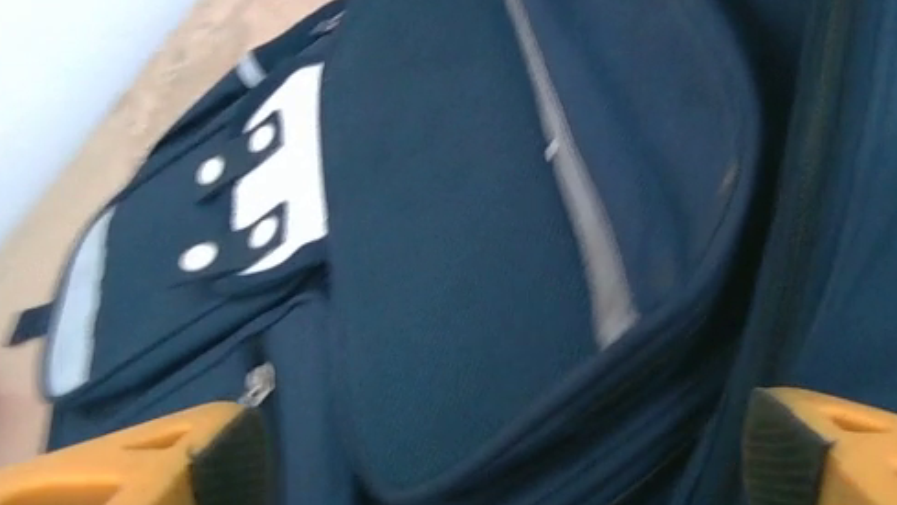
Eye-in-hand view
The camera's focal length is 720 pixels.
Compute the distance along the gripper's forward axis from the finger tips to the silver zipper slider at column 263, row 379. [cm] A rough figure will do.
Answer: 14
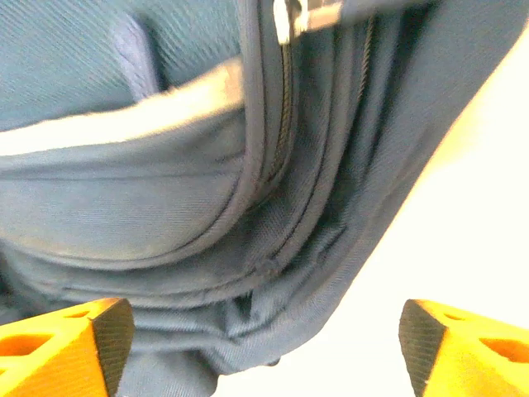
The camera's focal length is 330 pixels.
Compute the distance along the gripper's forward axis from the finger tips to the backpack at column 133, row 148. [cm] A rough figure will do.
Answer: 4
